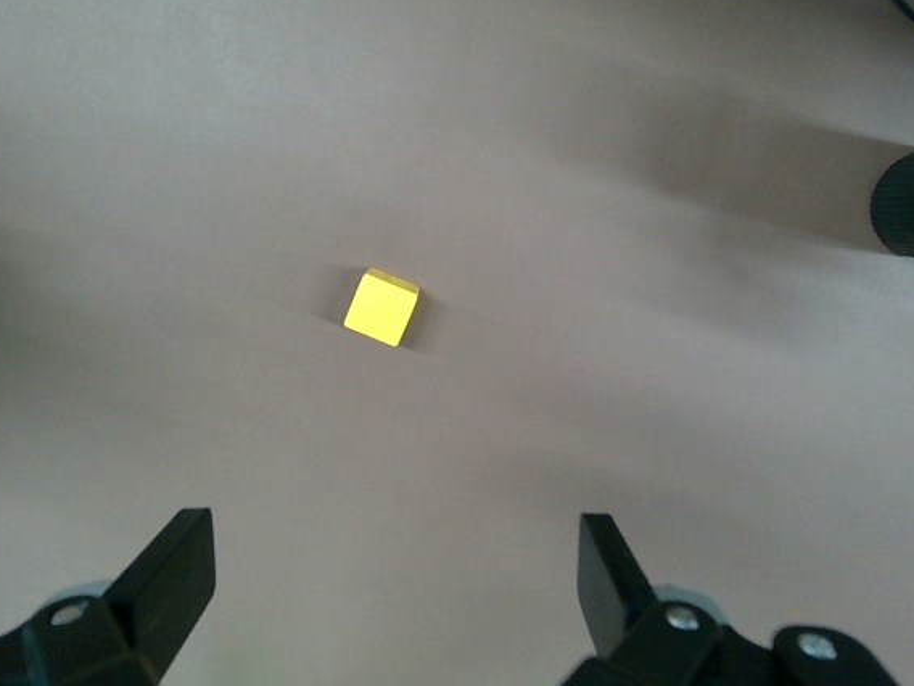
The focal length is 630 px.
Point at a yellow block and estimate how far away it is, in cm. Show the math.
Location: (383, 303)
Endpoints: (370, 335), (394, 277)
Apparent size = √((394 − 370)² + (335 − 277)²) = 63 px
Actual size ≈ 5.3 cm
Distance from the camera = focal length × actual size ÷ apparent size = 630 × 5.3 ÷ 63 = 53.0 cm
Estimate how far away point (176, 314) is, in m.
0.574
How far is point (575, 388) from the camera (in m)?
0.580
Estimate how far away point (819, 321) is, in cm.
56.7
